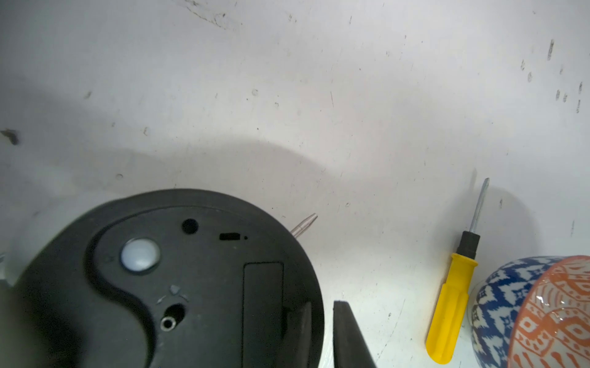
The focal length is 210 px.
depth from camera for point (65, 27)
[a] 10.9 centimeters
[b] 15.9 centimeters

a

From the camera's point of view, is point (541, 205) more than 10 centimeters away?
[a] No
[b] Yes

b

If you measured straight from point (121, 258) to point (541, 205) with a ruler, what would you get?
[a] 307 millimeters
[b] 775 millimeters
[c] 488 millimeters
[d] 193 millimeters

a

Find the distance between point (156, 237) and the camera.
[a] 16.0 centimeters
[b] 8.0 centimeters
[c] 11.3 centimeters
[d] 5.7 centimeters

b

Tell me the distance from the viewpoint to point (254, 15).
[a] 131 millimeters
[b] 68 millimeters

a

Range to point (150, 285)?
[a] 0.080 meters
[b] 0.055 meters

a

